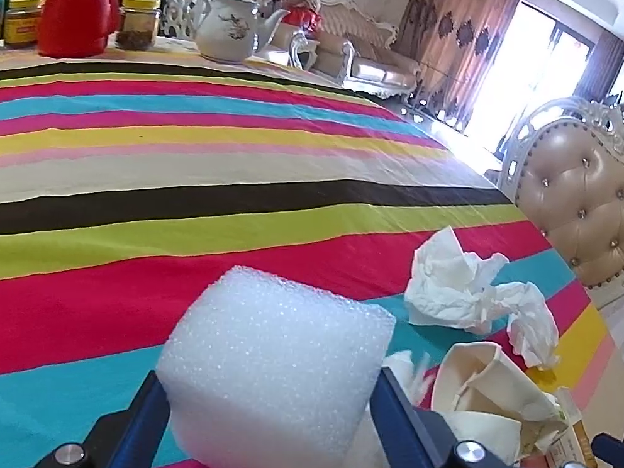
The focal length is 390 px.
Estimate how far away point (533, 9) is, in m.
3.182
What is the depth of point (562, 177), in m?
0.770
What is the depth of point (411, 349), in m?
0.245
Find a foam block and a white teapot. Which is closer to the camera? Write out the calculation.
Foam block: at (267, 371), depth ≈ 10.9 cm
White teapot: at (228, 30), depth ≈ 63.3 cm
Depths: 10.9 < 63.3
Closer: foam block
